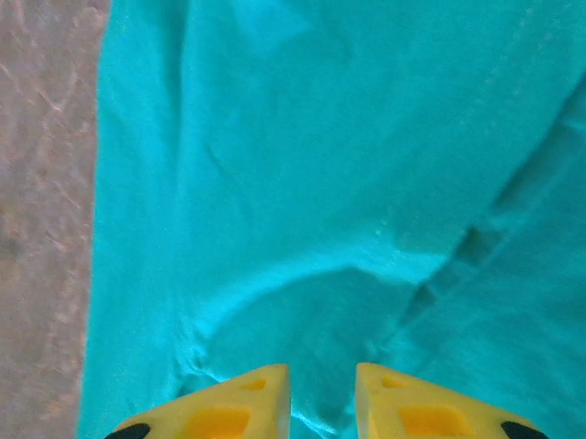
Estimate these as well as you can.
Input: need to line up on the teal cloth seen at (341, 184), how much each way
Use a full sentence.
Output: The offset is 0.2 in to the right and 1.3 in up.
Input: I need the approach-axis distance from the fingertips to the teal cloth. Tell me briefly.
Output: 2.1 in ahead.
